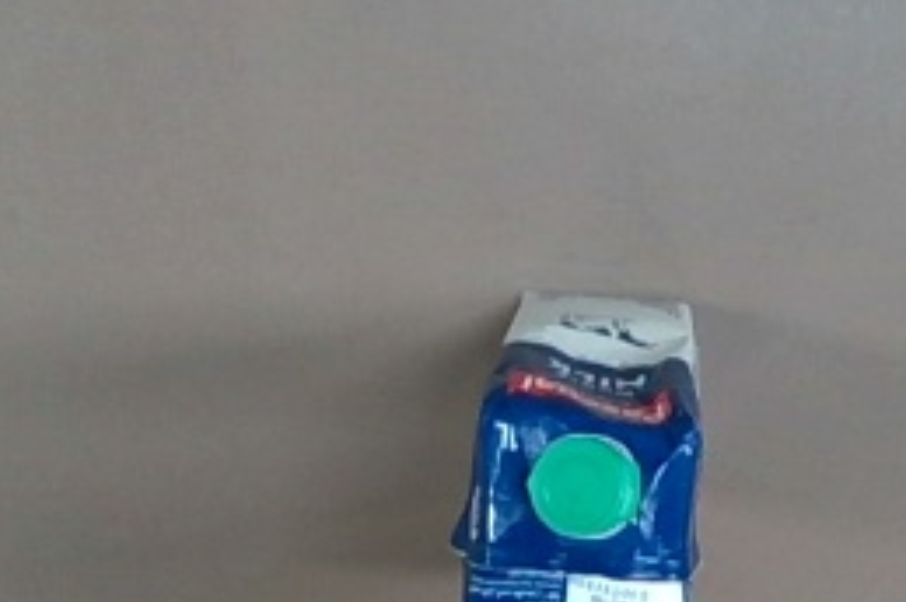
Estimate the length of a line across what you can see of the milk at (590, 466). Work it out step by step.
Actual size ~ 6.8 cm
Opposite edges: (478, 460), (695, 473)
Size in pixels = sqrt((695 - 478)**2 + (473 - 460)**2) = 217 px
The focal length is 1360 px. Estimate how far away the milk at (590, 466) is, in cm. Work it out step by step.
Depth = focal length * actual size / size in pixels = 1360 * 6.8 / 217 = 42.6 cm
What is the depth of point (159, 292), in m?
0.61
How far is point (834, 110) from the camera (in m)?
0.59
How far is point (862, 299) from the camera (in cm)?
60.4
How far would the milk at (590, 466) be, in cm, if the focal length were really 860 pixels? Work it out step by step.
Depth = focal length * actual size / size in pixels = 860 * 6.8 / 217 = 26.9 cm
